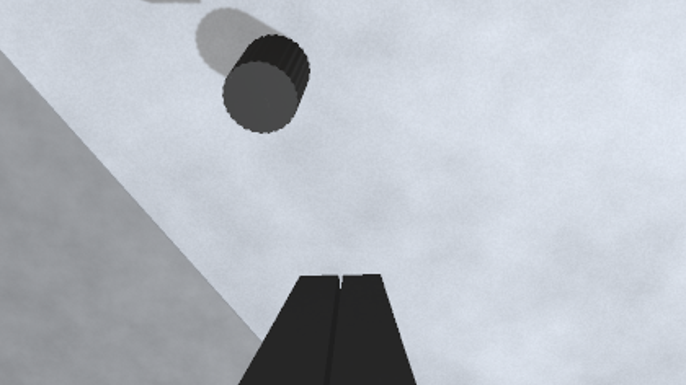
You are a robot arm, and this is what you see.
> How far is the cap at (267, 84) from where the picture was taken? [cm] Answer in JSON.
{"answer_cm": 20.5}
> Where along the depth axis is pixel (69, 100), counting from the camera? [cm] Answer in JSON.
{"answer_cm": 24.2}
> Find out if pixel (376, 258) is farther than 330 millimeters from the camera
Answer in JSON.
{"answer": false}
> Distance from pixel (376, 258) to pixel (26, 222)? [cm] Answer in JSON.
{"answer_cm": 95.3}
